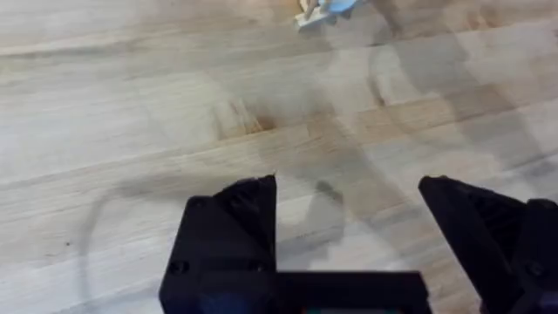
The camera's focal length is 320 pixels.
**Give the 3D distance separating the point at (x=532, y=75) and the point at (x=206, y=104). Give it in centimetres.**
Straight line: 52.9 centimetres.

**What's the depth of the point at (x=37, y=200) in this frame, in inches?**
13.0 inches, roughly.

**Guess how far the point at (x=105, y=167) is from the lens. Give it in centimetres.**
Its depth is about 35.1 centimetres.

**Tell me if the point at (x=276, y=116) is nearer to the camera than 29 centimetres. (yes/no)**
No.

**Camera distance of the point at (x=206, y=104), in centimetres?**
Estimated at 38.6 centimetres.

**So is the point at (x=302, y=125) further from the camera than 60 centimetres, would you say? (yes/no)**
No.

